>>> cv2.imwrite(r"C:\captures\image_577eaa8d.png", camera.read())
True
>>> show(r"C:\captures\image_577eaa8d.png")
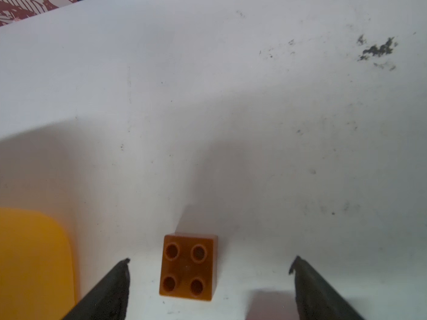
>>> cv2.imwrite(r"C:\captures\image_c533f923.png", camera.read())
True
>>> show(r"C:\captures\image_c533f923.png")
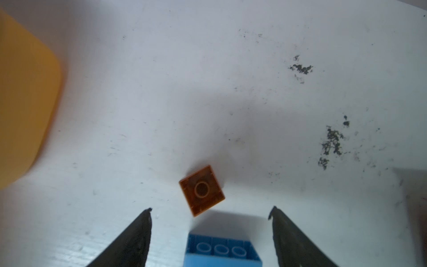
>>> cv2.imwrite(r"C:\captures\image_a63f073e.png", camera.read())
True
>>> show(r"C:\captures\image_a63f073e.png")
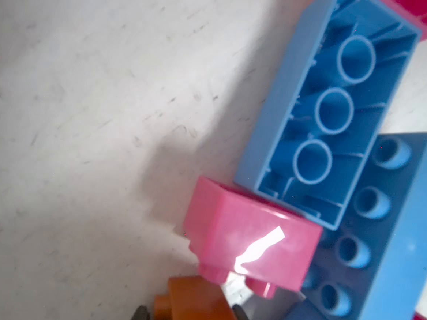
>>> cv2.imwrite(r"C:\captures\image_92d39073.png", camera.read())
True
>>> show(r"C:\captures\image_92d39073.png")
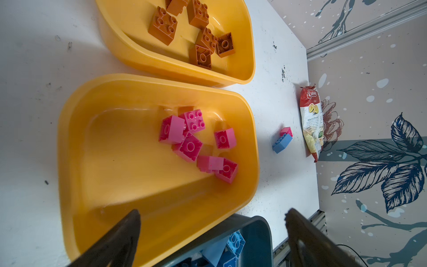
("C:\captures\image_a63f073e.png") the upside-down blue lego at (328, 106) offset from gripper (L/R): Right: 0.046 m.
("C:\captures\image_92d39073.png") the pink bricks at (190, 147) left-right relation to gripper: Left.
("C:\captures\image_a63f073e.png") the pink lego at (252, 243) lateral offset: Right: 0.017 m.
